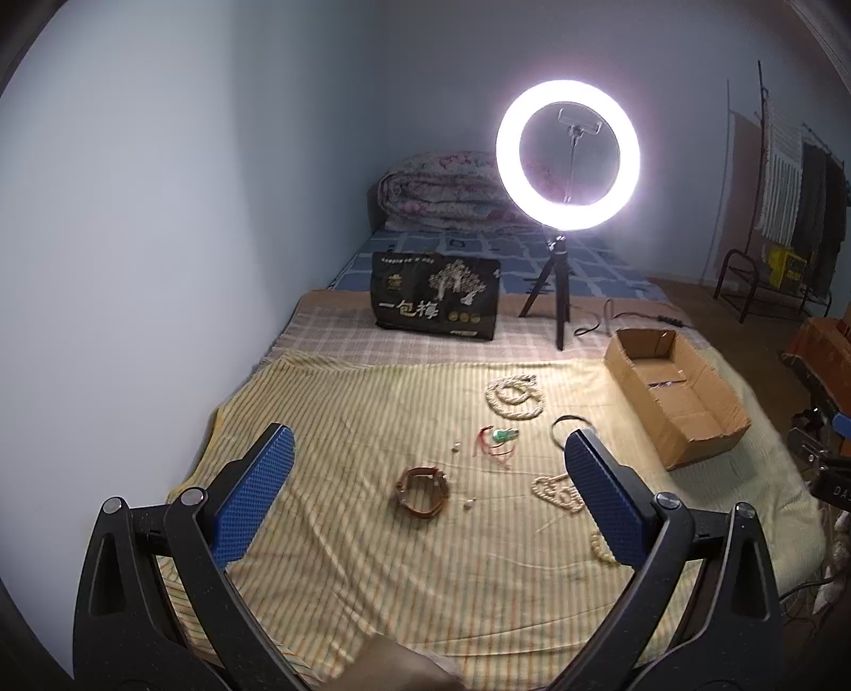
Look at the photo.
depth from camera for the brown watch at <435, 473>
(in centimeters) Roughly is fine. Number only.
34

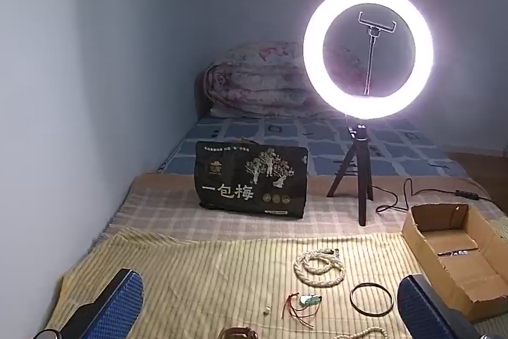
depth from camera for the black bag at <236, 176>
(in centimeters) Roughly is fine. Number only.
64

